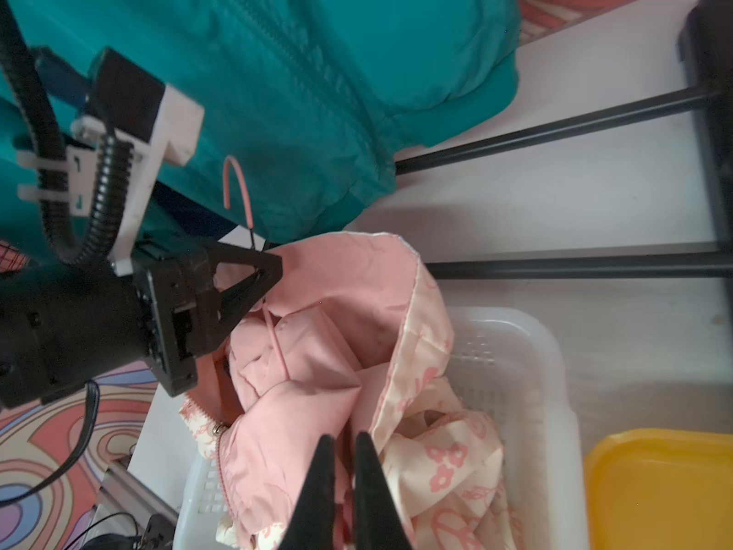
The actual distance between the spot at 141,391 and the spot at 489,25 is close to 81.1 centimeters.
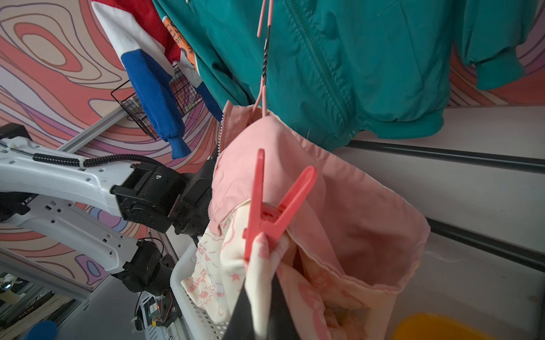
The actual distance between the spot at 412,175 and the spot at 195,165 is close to 73.4 centimeters.
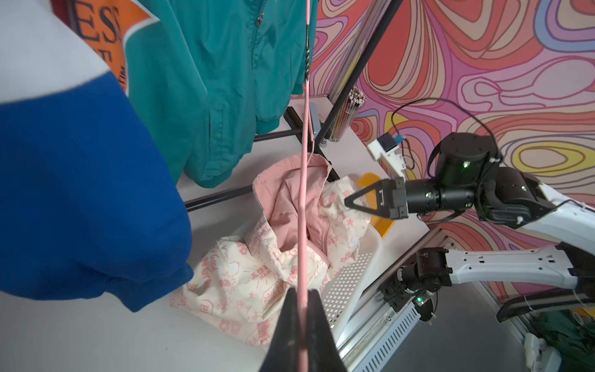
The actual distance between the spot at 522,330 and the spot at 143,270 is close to 105.2 centimeters.
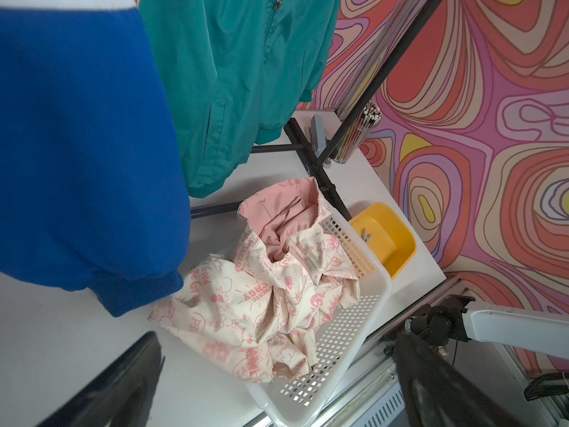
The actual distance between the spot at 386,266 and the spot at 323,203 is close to 31.8 centimeters.
